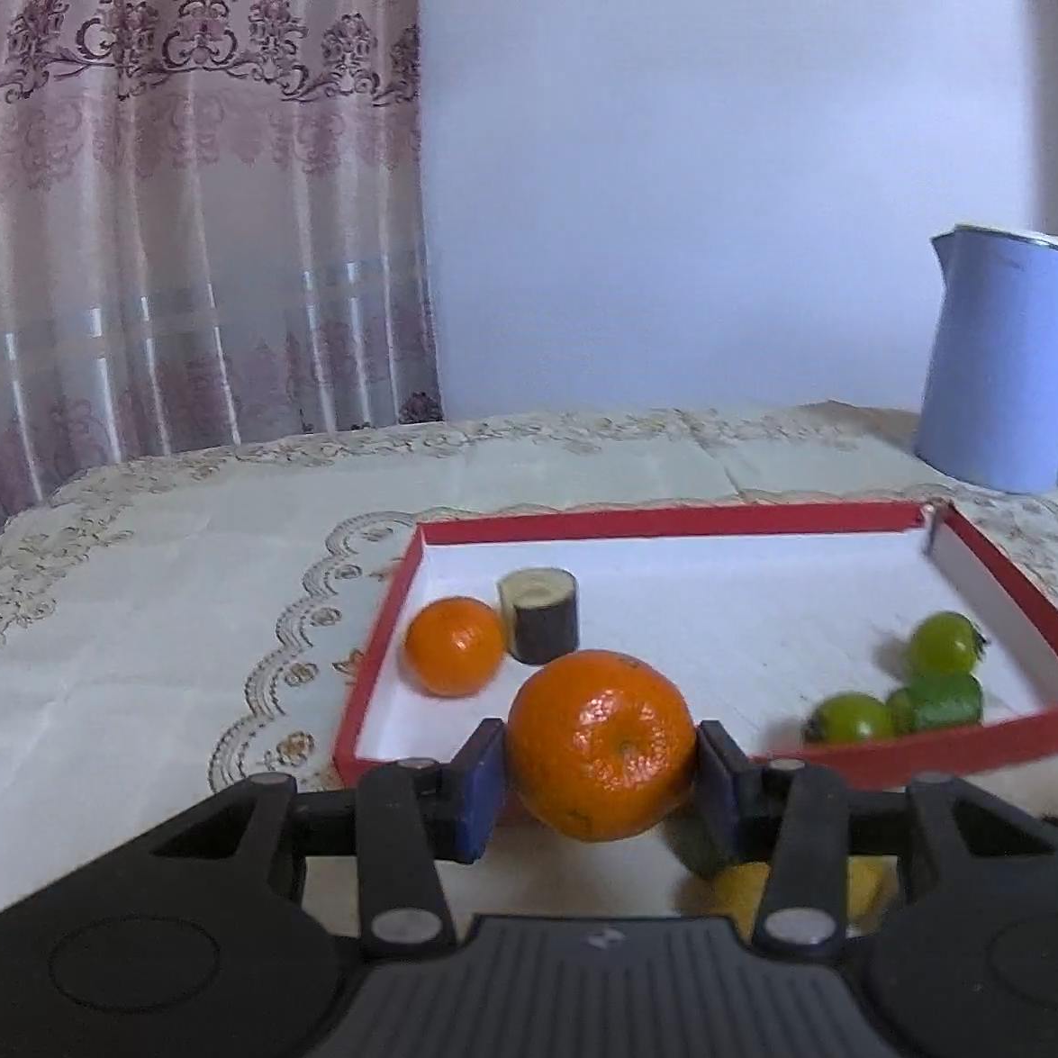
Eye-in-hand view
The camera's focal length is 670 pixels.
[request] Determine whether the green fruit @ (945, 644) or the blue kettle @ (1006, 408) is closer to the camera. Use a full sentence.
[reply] The green fruit @ (945, 644) and the blue kettle @ (1006, 408) differ in depth, and the closer of them is the green fruit.
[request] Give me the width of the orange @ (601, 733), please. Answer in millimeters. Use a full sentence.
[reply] Edge to edge, the orange @ (601, 733) spans 39 mm.
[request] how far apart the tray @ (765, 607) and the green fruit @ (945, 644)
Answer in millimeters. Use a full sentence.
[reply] The direct distance between the tray @ (765, 607) and the green fruit @ (945, 644) works out to 102 mm.
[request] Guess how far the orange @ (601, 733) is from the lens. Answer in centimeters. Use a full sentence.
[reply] The z-distance from the camera to the orange @ (601, 733) is 13.2 cm.
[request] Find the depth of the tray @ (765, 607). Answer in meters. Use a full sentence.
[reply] The tray @ (765, 607) appears at a camera distance of 0.348 m.
